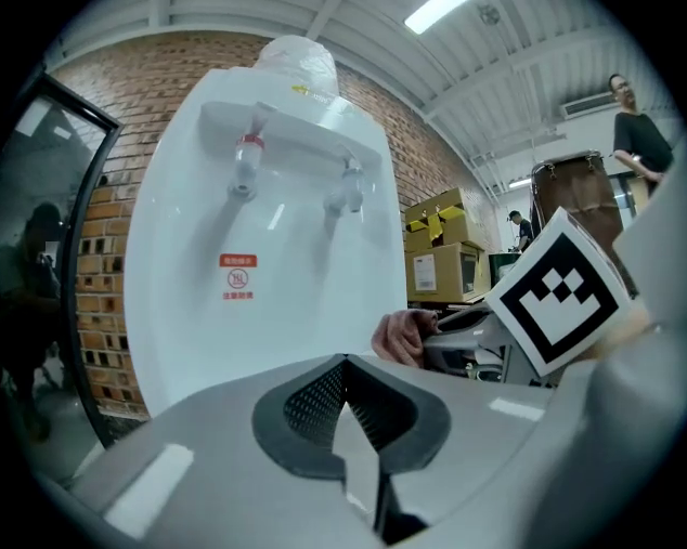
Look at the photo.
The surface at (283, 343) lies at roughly 15.2 cm from the camera.
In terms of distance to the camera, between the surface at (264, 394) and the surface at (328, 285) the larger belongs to the surface at (328, 285).
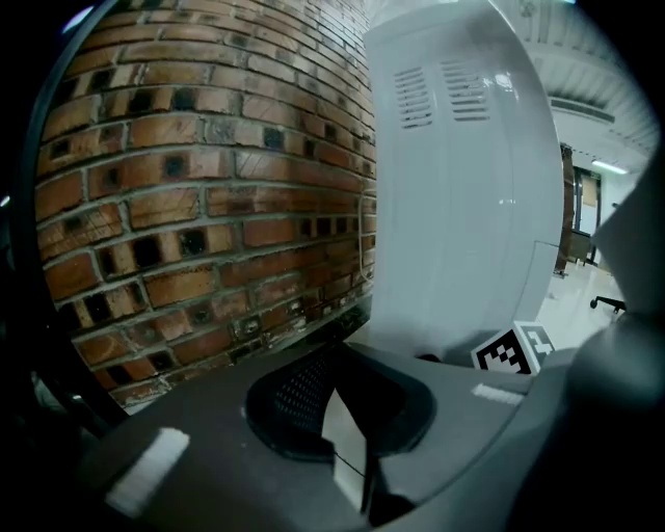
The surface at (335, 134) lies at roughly 33.6 cm from the camera.
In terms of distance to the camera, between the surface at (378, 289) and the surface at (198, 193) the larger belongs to the surface at (378, 289).
